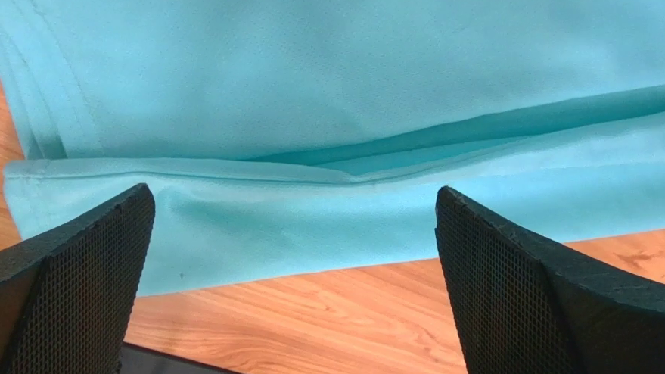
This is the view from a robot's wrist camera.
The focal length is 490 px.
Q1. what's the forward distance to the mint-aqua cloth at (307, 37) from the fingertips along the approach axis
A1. 0.084m.

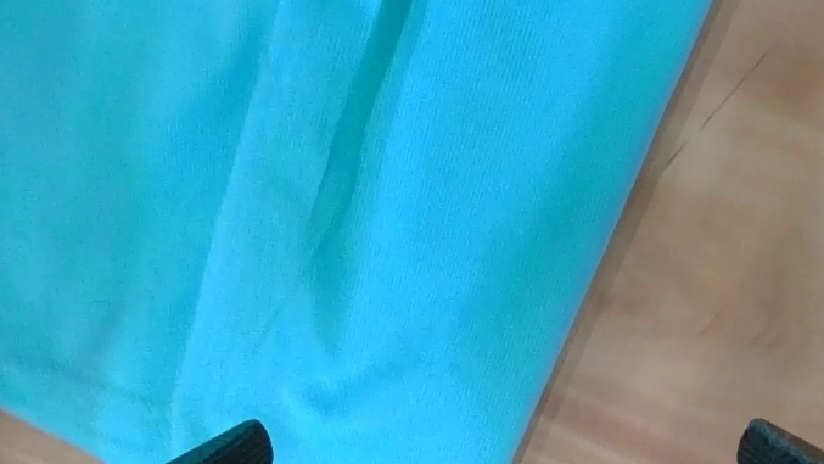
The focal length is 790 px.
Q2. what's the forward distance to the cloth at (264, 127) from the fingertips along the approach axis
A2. 0.092m.

